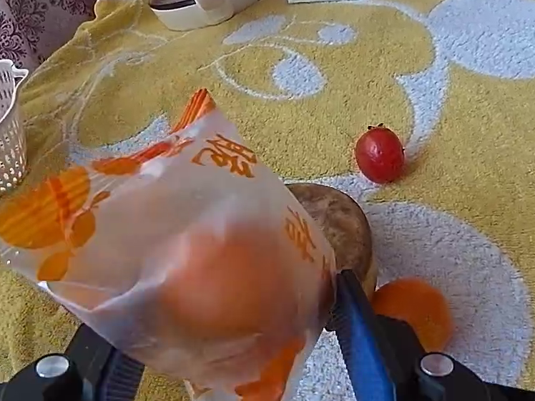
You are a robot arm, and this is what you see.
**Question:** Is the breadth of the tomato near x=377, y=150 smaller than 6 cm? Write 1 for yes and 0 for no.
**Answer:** 1

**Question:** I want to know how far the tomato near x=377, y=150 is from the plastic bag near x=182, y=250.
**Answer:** Roughly 16.6 cm.

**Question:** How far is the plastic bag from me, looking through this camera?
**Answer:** Roughly 8.7 cm from the viewpoint.

